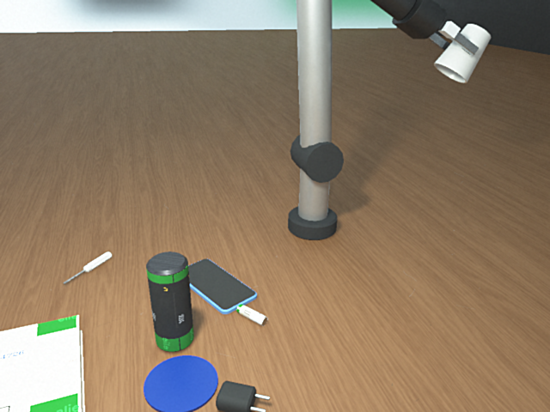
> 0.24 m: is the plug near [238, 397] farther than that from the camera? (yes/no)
Yes
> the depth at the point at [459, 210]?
Around 1.039 m
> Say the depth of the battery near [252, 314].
Around 0.685 m
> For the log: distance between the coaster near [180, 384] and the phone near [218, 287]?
Around 0.201 m
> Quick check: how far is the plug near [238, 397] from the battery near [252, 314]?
Around 0.162 m
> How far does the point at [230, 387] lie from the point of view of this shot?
Around 0.549 m
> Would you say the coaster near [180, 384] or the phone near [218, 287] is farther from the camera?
The phone
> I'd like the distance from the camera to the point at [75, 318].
Around 0.646 m
